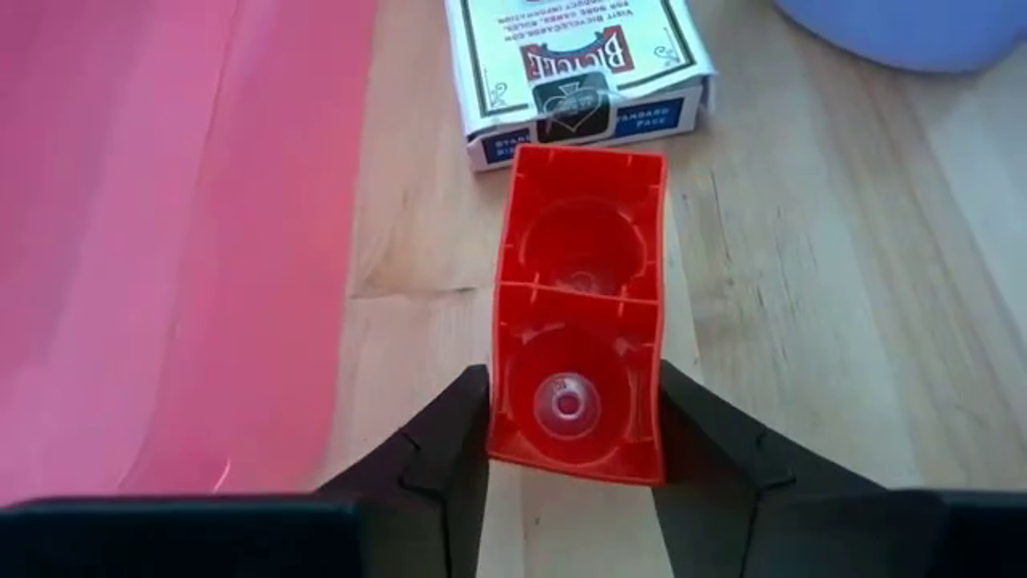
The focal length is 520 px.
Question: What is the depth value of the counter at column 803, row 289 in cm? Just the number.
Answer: 13.3

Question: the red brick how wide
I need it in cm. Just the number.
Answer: 3.0

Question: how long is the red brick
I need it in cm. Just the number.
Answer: 5.9

